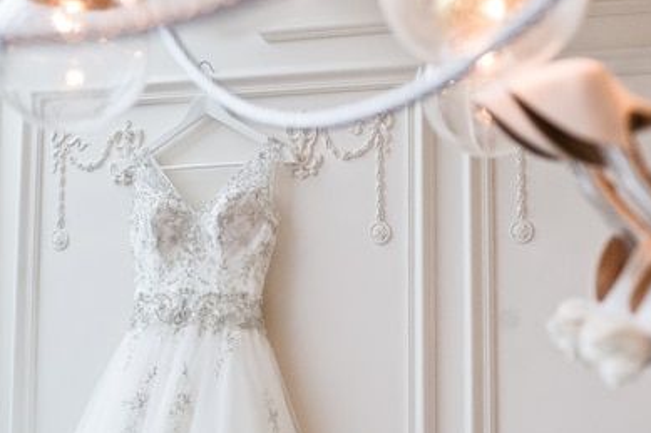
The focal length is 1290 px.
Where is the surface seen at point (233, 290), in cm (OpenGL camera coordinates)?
(-25, -20, -355)

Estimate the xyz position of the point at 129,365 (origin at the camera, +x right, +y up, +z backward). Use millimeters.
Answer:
(-533, -406, -3542)

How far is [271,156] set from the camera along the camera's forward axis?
3.64 metres

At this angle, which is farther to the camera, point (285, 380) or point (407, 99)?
point (285, 380)

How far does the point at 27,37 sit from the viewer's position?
44.6 inches

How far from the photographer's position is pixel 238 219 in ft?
11.7

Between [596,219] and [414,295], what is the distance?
53 centimetres

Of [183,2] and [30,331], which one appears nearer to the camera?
[183,2]

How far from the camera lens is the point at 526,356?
3391 mm

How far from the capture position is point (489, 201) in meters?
3.46

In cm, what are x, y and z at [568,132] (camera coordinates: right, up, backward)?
(17, 6, -92)

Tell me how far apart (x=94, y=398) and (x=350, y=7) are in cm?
131

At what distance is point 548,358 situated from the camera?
3368 mm

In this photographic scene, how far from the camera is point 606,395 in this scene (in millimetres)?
3323

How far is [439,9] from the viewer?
1.11 metres

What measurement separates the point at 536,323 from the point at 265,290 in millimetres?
772

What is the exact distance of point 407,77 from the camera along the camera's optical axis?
359cm

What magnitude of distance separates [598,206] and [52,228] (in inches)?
121

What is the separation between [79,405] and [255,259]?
0.72 metres

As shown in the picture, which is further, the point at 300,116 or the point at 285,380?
the point at 285,380

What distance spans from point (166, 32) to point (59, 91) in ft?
0.45

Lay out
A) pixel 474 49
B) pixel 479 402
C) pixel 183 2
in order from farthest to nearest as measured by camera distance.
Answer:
1. pixel 479 402
2. pixel 474 49
3. pixel 183 2

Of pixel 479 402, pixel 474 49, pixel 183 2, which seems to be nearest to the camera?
pixel 183 2
